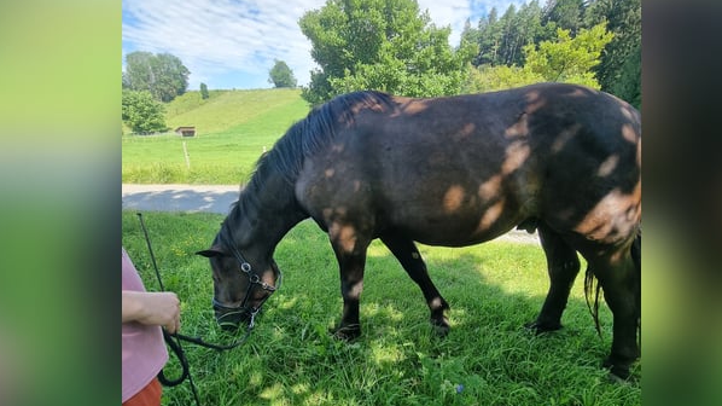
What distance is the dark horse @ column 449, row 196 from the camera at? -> 219.3 cm
